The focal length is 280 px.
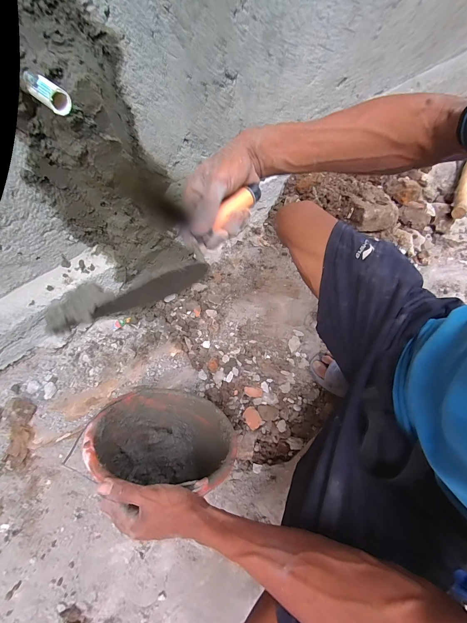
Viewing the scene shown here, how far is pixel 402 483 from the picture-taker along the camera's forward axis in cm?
35.1

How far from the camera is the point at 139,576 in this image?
52.9cm

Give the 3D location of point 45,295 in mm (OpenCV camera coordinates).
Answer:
(-386, -34, 571)

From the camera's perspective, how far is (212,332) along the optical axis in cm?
74.2

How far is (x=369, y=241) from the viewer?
20.29 inches

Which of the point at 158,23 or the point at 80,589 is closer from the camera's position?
the point at 158,23

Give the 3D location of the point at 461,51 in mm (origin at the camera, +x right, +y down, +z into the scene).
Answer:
(872, -996, 1061)

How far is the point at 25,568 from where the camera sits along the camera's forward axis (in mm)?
517

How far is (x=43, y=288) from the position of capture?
0.572 meters

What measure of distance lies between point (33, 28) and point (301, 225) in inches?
18.20

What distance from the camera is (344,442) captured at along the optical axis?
0.388m

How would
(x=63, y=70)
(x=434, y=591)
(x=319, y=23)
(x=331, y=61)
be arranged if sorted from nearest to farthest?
(x=434, y=591)
(x=63, y=70)
(x=319, y=23)
(x=331, y=61)

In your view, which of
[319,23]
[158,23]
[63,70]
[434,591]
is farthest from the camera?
[319,23]

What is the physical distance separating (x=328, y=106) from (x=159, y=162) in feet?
1.832

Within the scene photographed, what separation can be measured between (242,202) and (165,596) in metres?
0.694

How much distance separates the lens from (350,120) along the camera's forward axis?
31.9 cm

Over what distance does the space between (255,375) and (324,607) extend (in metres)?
0.473

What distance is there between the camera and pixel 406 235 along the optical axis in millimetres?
862

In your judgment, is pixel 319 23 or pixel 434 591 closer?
pixel 434 591

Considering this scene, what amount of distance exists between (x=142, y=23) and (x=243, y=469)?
2.637 feet

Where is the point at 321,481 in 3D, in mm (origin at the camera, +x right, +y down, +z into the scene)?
(116, 224, 367)

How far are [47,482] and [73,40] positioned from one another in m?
0.741

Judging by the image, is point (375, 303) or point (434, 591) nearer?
point (434, 591)
